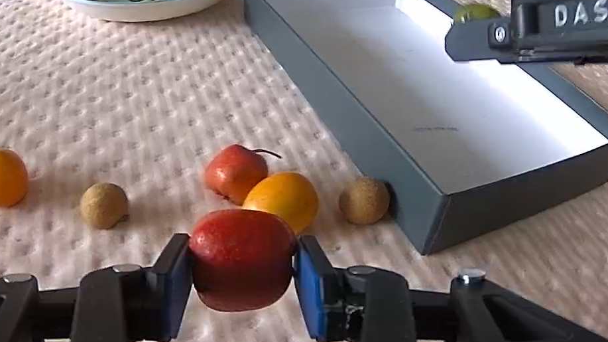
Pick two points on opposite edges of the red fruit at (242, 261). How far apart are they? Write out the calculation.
Real size: about 3.1 cm
Edges: (242, 210), (242, 311)
Apparent size = 311 - 210 = 101 px
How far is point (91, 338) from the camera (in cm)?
7.4
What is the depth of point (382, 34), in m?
0.440
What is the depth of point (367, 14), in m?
0.475
